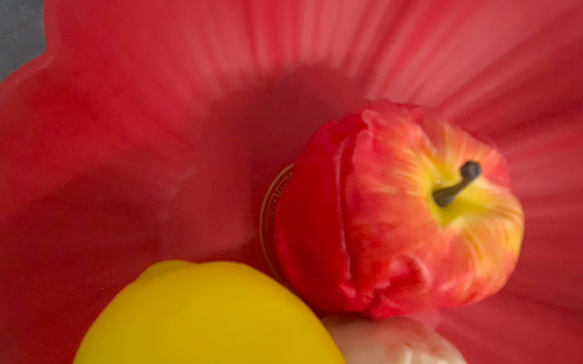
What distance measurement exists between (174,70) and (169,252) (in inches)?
2.62

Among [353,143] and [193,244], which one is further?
[193,244]

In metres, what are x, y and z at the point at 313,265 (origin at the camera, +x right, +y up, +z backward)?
(0.006, -0.026, -0.127)

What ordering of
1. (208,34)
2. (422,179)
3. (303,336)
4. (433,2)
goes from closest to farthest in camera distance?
(303,336), (422,179), (208,34), (433,2)

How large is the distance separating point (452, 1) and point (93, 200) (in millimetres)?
163

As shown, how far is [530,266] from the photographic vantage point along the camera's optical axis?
0.19m

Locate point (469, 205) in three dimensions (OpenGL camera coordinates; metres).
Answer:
(0.048, -0.006, -0.117)

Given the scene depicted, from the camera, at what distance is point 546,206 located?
0.19 meters

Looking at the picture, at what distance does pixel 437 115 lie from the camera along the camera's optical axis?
12.5 cm

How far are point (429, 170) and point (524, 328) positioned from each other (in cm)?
10.6

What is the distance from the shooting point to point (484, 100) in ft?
0.63

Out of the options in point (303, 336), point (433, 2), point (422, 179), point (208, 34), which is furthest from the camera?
point (433, 2)

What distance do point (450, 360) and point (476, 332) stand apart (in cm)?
7.0

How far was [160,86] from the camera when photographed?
137 millimetres

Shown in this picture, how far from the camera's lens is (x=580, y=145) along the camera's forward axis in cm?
18.2

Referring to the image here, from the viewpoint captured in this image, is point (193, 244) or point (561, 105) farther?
point (561, 105)

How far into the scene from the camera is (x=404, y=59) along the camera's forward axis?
0.19 metres

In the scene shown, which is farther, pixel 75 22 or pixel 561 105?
pixel 561 105

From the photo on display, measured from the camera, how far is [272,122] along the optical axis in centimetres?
17.0

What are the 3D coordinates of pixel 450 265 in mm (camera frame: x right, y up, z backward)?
(41, -21, -111)

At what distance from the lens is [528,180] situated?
192 mm

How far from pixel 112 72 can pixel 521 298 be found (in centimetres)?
18.9

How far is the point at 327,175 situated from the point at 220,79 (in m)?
0.07
